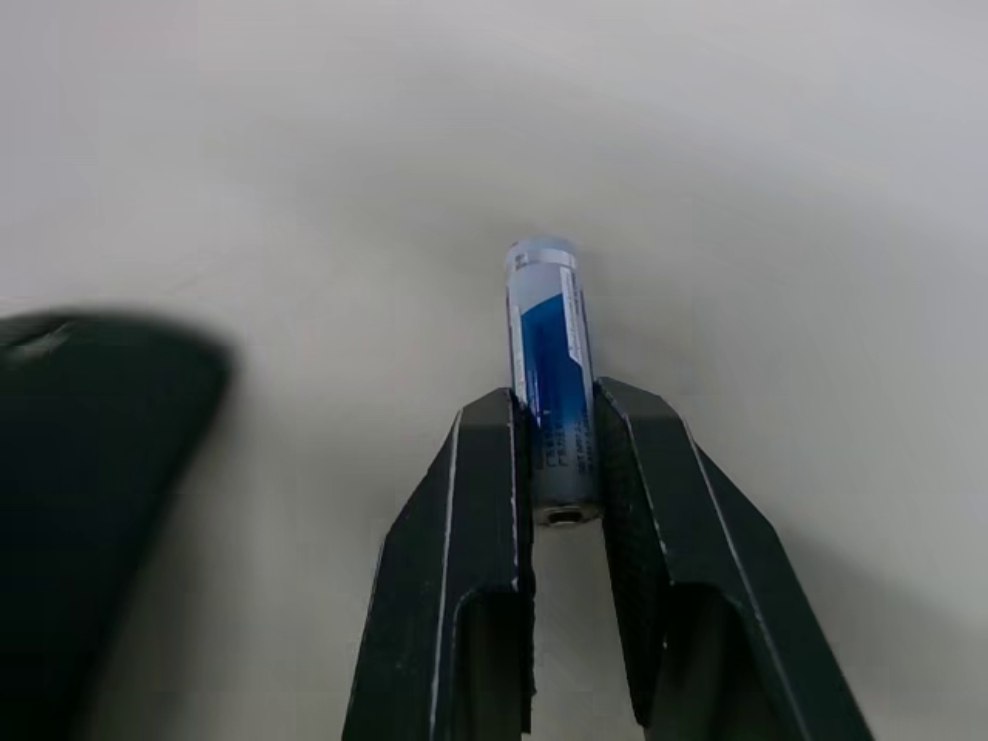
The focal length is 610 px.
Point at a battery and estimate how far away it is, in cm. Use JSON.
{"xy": [550, 362], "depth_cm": 9.4}
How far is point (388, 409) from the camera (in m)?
0.109
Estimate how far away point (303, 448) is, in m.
0.106
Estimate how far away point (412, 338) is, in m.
0.116
